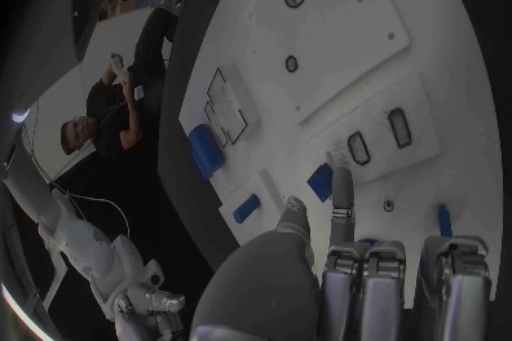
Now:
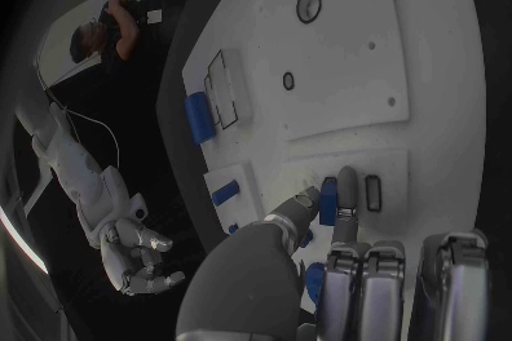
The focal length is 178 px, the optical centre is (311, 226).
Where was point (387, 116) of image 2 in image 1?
[391, 51]
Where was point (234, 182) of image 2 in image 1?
[253, 196]
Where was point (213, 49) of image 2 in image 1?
[210, 73]
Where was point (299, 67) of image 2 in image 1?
[299, 46]
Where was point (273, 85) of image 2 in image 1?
[277, 76]
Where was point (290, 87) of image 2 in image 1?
[294, 68]
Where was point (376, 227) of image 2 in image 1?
[412, 161]
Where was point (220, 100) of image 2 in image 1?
[224, 116]
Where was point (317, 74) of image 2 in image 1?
[317, 44]
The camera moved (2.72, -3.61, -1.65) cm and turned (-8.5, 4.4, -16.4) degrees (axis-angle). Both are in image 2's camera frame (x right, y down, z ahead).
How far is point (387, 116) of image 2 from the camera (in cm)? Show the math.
In image 1: (391, 51)
Lens distortion: too large to triangulate
Estimated depth ~ 9.9 cm
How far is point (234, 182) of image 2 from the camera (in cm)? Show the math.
In image 1: (253, 196)
Lens distortion: too large to triangulate
Estimated depth ~ 20.9 cm
